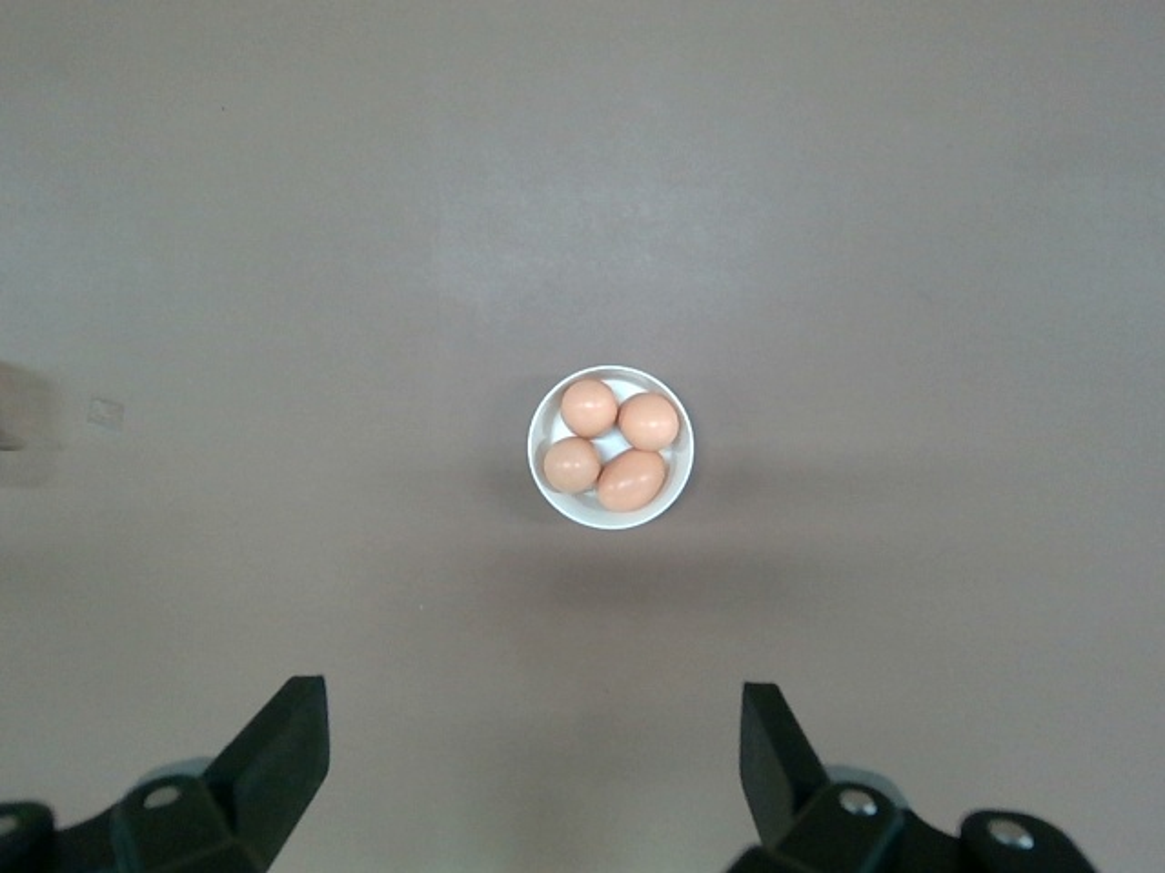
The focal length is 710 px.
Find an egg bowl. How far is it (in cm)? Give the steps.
Pixel: (625, 381)
Edges: (528, 448), (694, 448)
Size in the image = 694 − 528 = 166 px
True size ≈ 12.0 cm
Distance from the camera = focal length × true size ÷ size in the image = 710 × 12.0 ÷ 166 = 51.3 cm
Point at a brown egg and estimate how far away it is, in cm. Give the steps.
Pixel: (632, 477)
Edges: (599, 480), (663, 480)
Size in the image = 663 − 599 = 64 px
True size ≈ 4.6 cm
Distance from the camera = focal length × true size ÷ size in the image = 710 × 4.6 ÷ 64 = 51.0 cm
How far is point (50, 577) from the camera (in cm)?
59.7
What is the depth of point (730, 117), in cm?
51.3
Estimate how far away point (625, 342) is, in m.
0.54
